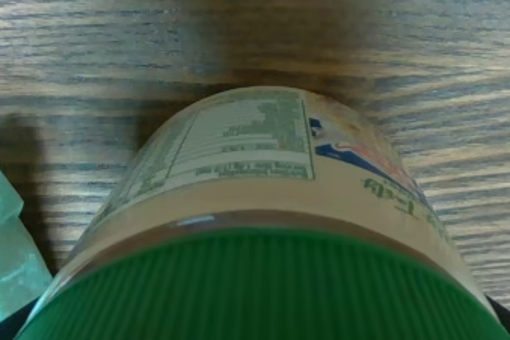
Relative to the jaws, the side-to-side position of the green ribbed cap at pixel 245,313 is 0.3 cm to the left.
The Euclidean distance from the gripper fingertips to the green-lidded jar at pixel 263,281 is 4.2 cm.
